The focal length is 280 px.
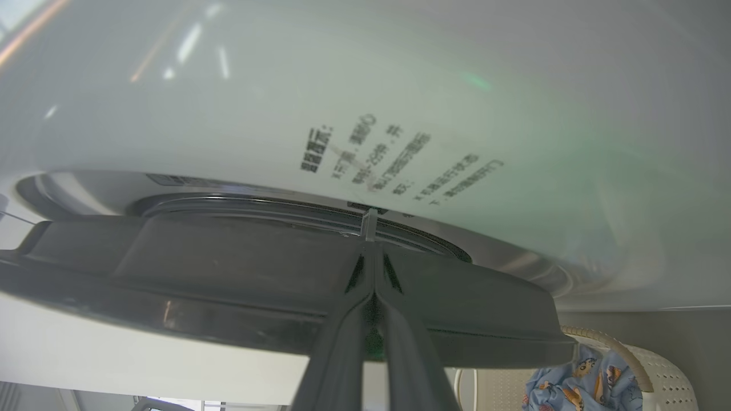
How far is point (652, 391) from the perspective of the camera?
243 mm
